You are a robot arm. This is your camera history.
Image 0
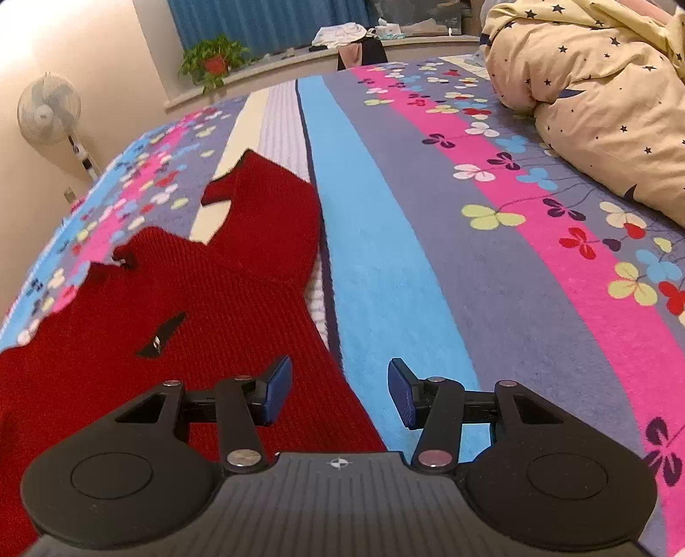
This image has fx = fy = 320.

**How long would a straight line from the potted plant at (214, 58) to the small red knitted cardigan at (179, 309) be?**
191.5 cm

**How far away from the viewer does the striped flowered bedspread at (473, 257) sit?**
31.9 cm

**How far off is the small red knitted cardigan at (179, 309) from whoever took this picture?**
30.3 cm

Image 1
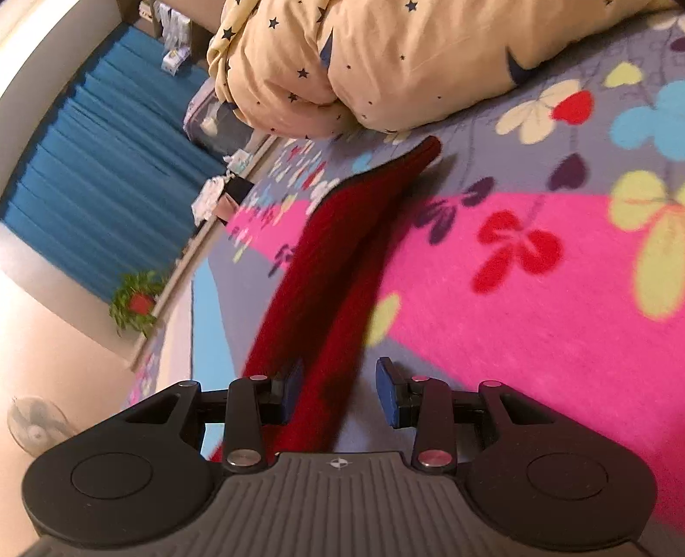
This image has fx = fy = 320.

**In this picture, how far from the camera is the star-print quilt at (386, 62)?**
23.8 cm

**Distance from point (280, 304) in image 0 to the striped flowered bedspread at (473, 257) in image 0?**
20.0 cm

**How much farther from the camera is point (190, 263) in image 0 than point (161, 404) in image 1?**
24.5 cm

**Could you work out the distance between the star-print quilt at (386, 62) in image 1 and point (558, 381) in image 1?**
27.2 cm

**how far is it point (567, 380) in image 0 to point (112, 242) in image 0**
71.3 cm

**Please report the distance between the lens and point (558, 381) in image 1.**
9.2 cm

